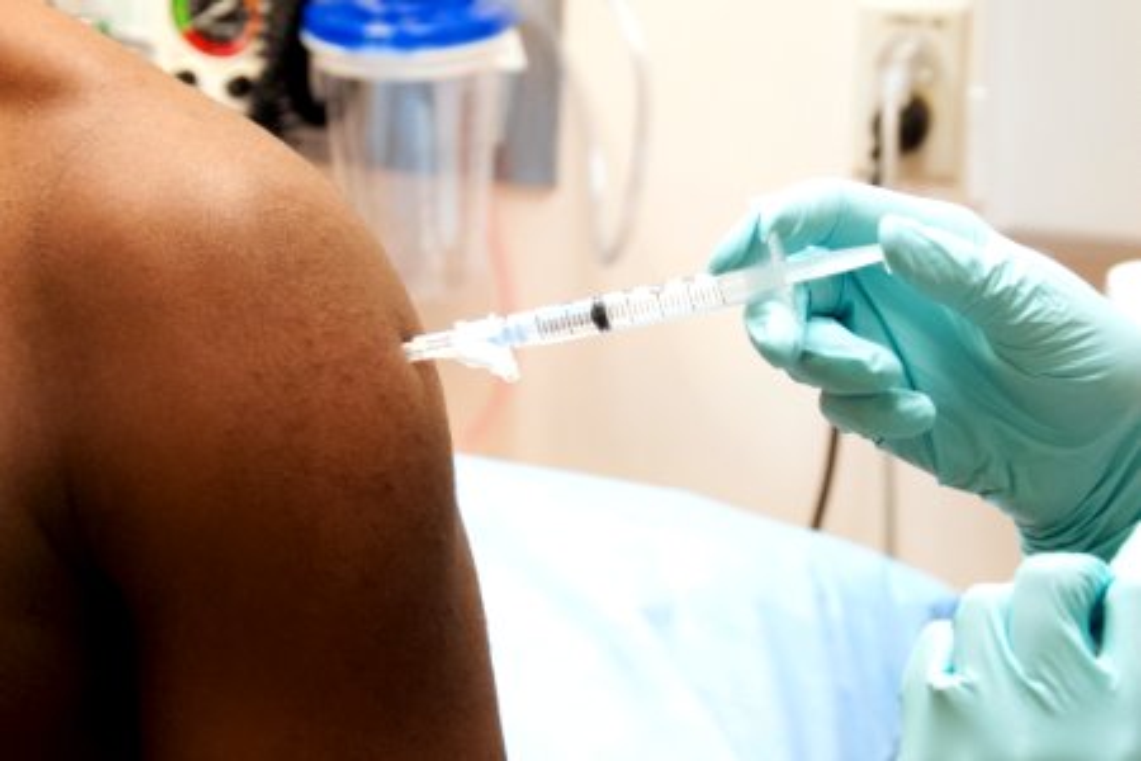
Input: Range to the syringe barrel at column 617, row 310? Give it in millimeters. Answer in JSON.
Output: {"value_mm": 733}
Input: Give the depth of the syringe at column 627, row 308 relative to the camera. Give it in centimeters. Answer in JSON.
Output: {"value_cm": 73}
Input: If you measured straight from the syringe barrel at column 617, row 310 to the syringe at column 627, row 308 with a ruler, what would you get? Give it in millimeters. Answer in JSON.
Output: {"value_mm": 3}
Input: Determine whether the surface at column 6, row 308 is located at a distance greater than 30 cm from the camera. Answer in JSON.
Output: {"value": true}
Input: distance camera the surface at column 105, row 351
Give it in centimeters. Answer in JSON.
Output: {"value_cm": 65}
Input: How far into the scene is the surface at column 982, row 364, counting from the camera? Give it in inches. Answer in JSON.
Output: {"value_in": 31}
